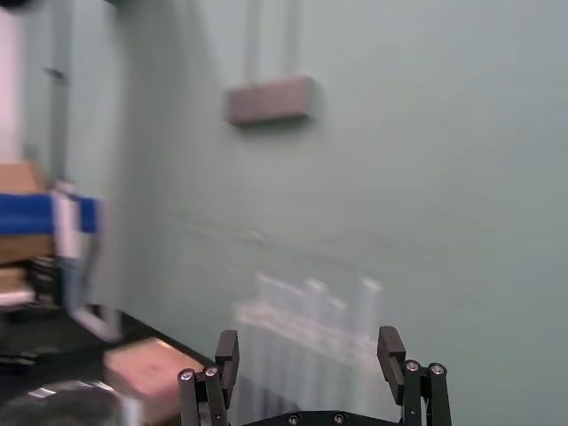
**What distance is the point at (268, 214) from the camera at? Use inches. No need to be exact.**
I'd estimate 35 inches.

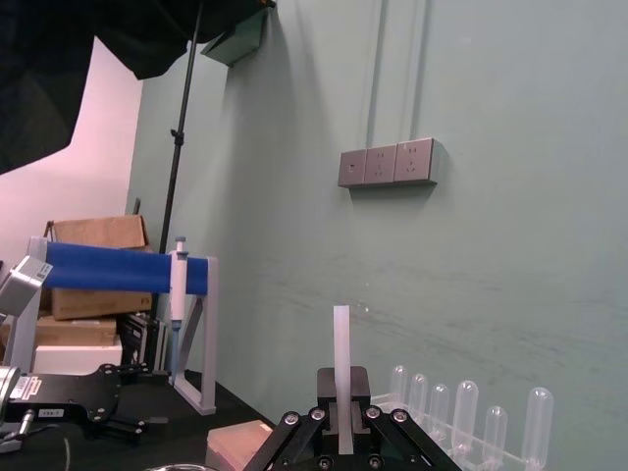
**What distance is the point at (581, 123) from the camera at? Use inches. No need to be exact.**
I'd estimate 24 inches.

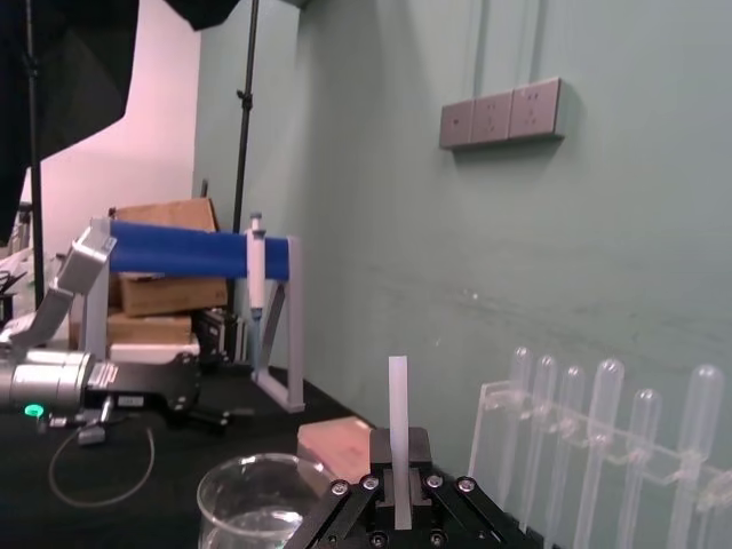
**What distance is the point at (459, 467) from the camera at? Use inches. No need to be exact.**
I'd estimate 36 inches.

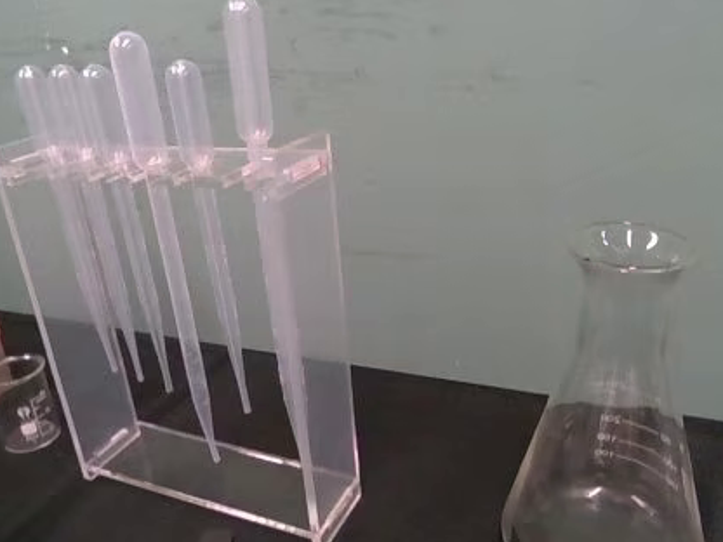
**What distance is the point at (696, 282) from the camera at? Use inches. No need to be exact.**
I'd estimate 24 inches.

